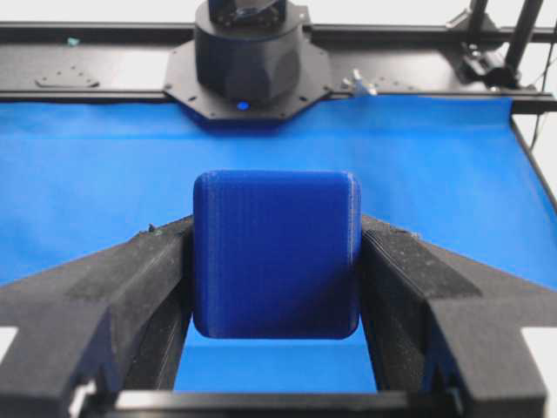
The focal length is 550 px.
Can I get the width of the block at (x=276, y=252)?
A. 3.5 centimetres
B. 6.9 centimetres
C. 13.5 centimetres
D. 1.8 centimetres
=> A
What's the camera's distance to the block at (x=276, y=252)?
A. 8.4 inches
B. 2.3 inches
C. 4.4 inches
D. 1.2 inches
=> C
